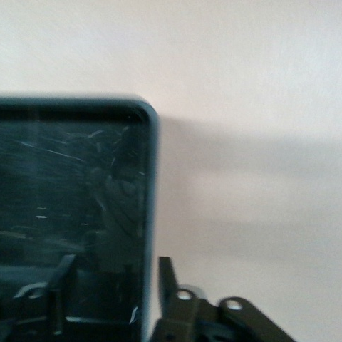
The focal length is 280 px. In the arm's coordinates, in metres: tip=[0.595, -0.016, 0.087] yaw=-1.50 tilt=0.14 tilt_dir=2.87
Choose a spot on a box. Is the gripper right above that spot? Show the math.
Box: at (149, 179)
Going straight down, the gripper lands at: (127, 217)
Error right in the picture ≈ 0.019 m
Error up in the picture ≈ 0.034 m
Picture right, in the arm's axes = (cos(yaw), sin(yaw)) = (cos(-1.50), sin(-1.50)) = (0.071, -0.997)
Picture up, in the arm's axes = (-sin(yaw), cos(yaw)) = (0.997, 0.071)
Move = error right × picture right + error up × picture up = 0.019 × (0.071, -0.997) + 0.034 × (0.997, 0.071) = (0.035, -0.017) m
Target = tip + move = (0.595, -0.016) + (0.035, -0.017) = (0.630, -0.033) m
Length of the move = √(0.035² + (-0.017)²) = 0.039 m
Lined up (within 0.02 m)? 0.039 ≥ 0.02, so no
